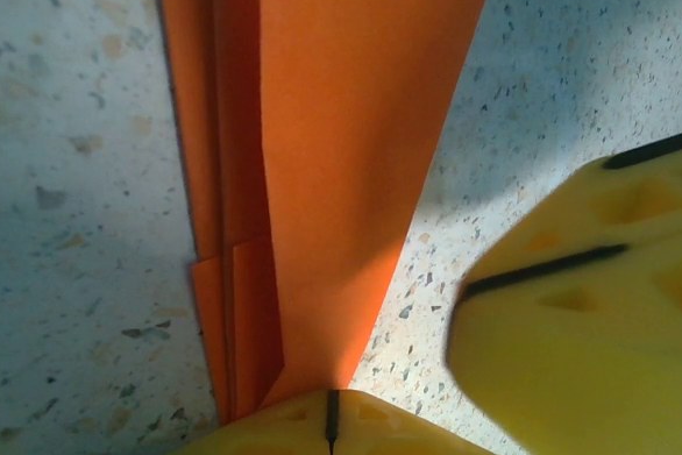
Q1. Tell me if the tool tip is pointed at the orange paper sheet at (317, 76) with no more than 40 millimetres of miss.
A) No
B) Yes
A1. A

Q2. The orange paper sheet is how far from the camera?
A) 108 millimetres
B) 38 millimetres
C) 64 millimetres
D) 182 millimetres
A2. C

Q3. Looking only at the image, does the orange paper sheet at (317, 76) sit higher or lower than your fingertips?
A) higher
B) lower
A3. A

